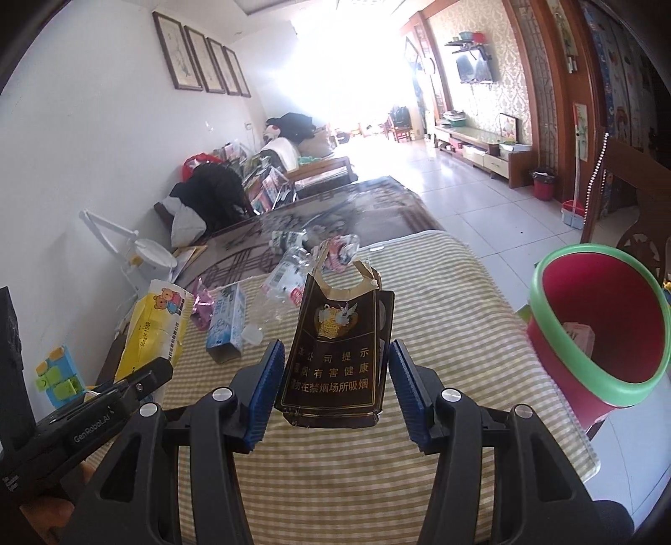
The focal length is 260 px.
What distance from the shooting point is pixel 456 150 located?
9.358 ft

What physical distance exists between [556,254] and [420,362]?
0.818 ft

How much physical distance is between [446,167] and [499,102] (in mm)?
1128

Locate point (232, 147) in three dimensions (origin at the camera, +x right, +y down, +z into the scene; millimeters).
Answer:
(-720, -944, 1522)

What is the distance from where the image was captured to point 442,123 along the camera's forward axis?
3.079 m

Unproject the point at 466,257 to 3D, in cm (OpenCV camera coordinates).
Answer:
(21.1, -4.2, 37.9)

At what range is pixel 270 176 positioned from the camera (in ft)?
5.676

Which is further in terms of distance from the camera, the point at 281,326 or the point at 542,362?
the point at 281,326

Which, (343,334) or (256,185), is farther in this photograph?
(256,185)

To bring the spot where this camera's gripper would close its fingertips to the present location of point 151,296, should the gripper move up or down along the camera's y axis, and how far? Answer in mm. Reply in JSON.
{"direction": "up", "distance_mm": 25}

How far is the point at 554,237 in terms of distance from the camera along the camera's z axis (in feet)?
4.354

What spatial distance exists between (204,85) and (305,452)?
2.186 metres

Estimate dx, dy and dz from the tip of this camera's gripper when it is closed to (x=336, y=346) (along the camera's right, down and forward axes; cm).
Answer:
(-0.1, -0.6, -0.8)

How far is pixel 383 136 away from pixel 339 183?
11.607ft

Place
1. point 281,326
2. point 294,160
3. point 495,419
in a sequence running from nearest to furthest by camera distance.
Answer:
point 495,419 → point 281,326 → point 294,160

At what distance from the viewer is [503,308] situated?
285 millimetres

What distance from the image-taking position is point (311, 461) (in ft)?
0.712

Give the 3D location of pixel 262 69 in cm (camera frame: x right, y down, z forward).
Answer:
(-100.2, -291.7, 251.5)

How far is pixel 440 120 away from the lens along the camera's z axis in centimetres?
316.4

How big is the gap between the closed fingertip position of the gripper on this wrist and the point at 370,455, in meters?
0.154

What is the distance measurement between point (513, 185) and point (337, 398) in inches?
107.69

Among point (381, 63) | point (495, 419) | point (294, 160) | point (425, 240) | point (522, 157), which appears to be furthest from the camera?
point (381, 63)

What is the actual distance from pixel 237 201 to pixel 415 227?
2.730 ft

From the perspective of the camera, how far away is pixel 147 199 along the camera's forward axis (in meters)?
0.785

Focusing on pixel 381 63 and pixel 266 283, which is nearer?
pixel 266 283

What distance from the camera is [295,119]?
3016 millimetres

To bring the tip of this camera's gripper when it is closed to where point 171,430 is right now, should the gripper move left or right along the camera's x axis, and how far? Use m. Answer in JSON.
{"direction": "left", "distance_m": 0.052}
